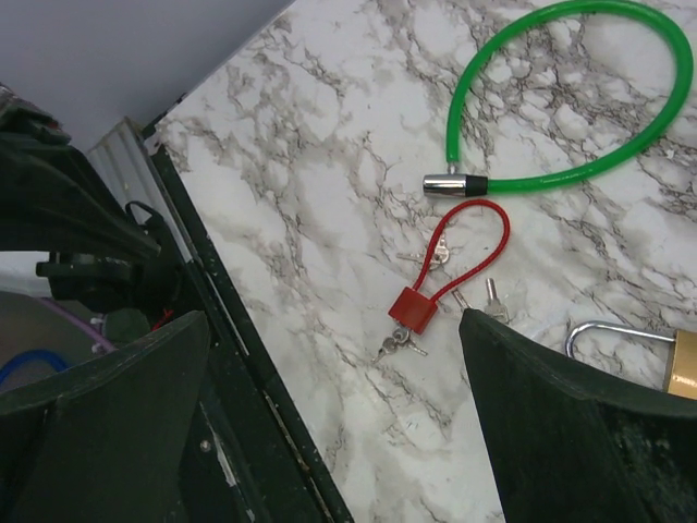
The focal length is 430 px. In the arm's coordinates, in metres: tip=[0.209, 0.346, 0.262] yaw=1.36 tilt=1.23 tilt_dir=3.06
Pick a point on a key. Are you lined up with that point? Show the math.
Key: pixel (499, 307)
Where the gripper would land, going straight down: (445, 376)
Gap right in the picture ~ 0.052 m
Gap up in the picture ~ 0.055 m
Picture right, in the arm's axes = (cos(yaw), sin(yaw)) = (cos(1.36), sin(1.36)) = (0.209, 0.978)
Picture up, in the arm's axes = (-sin(yaw), cos(yaw)) = (-0.978, 0.209)
Move = gap right * picture right + gap up * picture up = 0.052 * (0.209, 0.978) + 0.055 * (-0.978, 0.209) = (-0.043, 0.062) m
Target = tip + move = (0.209, 0.346) + (-0.043, 0.062) = (0.166, 0.408) m
Length of the move = sqrt((-0.043)**2 + 0.062**2) = 0.075 m
Lined up (within 0.02 m)? 0.075 >= 0.02, so no
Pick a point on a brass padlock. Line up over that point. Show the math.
Brass padlock: pixel (681, 369)
Where the gripper would land, going straight down: (445, 376)
Gap right in the picture ~ 0.169 m
Gap up in the picture ~ -0.004 m
Picture right, in the arm's axes = (cos(yaw), sin(yaw)) = (cos(1.36), sin(1.36)) = (0.209, 0.978)
Picture up, in the arm's axes = (-sin(yaw), cos(yaw)) = (-0.978, 0.209)
Move = gap right * picture right + gap up * picture up = 0.169 * (0.209, 0.978) + (-0.004) * (-0.978, 0.209) = (0.039, 0.164) m
Target = tip + move = (0.209, 0.346) + (0.039, 0.164) = (0.248, 0.510) m
Length of the move = sqrt(0.039**2 + 0.164**2) = 0.169 m
Already lined up (within 0.02 m)? 0.169 >= 0.02, so no
